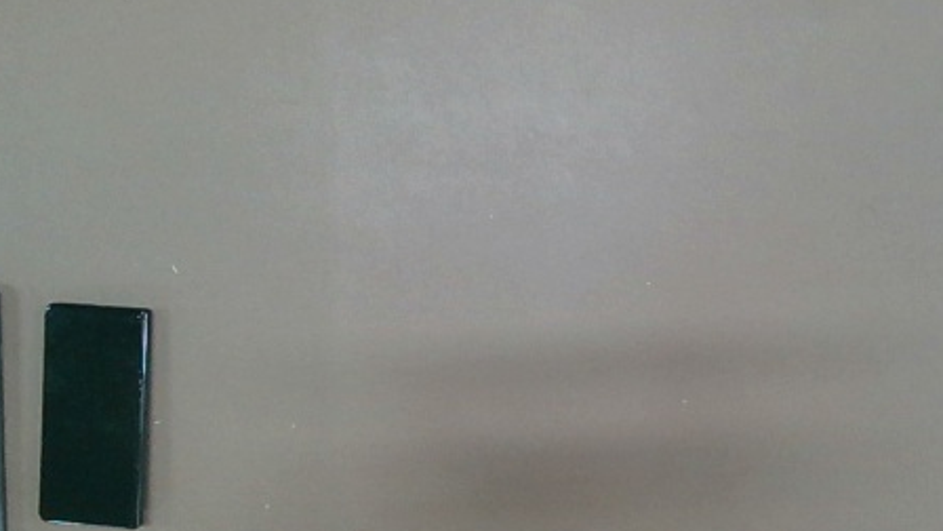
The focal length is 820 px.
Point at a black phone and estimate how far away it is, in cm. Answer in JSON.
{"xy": [95, 346], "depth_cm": 56.7}
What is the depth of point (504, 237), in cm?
56.3
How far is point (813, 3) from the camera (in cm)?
54.7
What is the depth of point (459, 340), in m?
0.570
